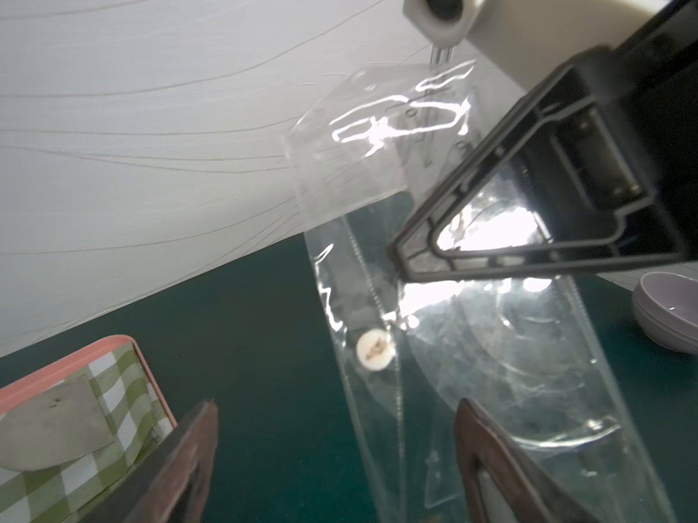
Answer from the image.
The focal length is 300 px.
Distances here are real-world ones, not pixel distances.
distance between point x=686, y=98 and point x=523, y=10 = 6.3 cm
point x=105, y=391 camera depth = 31.3 cm
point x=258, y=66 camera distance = 42.4 cm
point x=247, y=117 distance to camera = 44.3 cm
